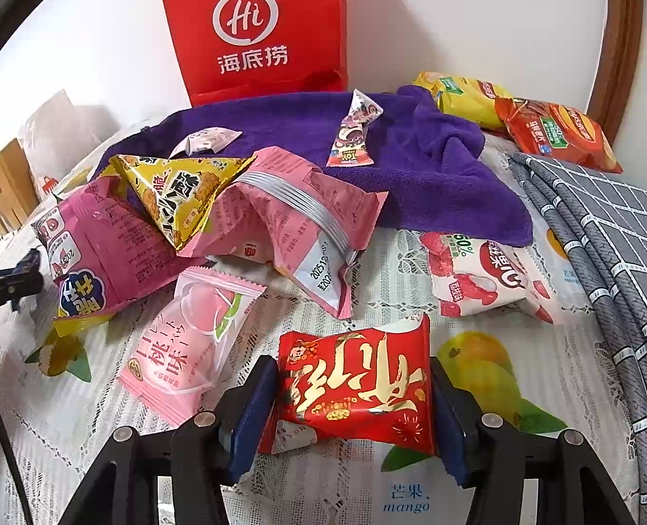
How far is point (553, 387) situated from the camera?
9.8 centimetres

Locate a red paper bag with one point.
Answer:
[257, 30]

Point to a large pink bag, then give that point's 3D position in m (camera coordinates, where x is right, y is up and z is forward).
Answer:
(294, 221), at (-0.012, 0.017, 0.121)

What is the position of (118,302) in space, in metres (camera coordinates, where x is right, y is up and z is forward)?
(-0.114, -0.019, 0.132)

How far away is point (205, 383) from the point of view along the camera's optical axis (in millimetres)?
108

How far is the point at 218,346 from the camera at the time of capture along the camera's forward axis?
0.118m

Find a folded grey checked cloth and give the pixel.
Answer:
(629,259)

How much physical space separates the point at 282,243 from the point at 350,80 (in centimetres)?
41.4

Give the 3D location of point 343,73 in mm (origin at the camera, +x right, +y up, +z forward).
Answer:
(20, 254, 331)

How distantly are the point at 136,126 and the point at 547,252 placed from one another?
2.204 ft

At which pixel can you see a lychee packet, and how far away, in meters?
(480, 273), 0.131 meters

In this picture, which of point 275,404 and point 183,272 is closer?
point 275,404

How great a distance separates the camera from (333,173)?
163mm

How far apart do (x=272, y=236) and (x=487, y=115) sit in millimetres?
344

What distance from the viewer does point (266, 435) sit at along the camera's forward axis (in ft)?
0.291

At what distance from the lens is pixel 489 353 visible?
0.377 feet

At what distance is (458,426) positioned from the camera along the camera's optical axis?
6.5 cm

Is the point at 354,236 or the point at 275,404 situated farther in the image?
the point at 354,236

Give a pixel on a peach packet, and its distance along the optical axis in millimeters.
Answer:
(190, 344), 113 millimeters

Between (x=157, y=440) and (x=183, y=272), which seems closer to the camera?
(x=157, y=440)

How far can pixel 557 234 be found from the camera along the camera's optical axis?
0.161 metres

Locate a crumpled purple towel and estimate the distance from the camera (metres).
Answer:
(438,178), 0.154 metres

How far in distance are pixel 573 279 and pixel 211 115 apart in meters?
0.411
